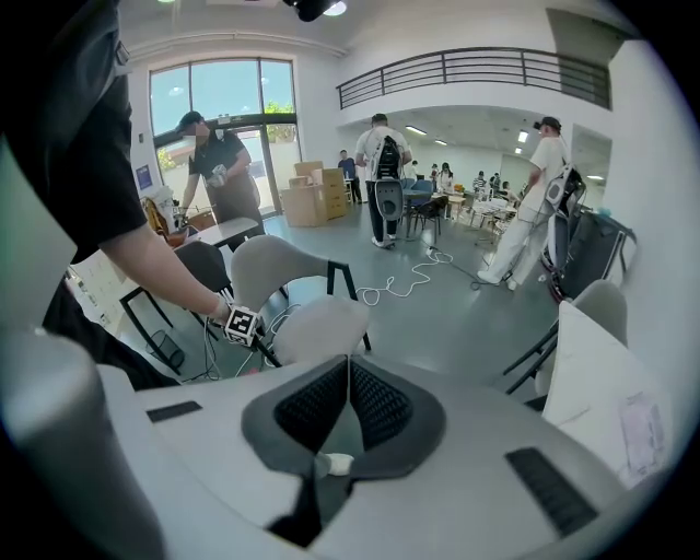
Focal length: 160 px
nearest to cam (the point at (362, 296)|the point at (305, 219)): The point at (362, 296).
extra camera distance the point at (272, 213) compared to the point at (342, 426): 334 cm.
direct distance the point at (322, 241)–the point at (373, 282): 137 cm.
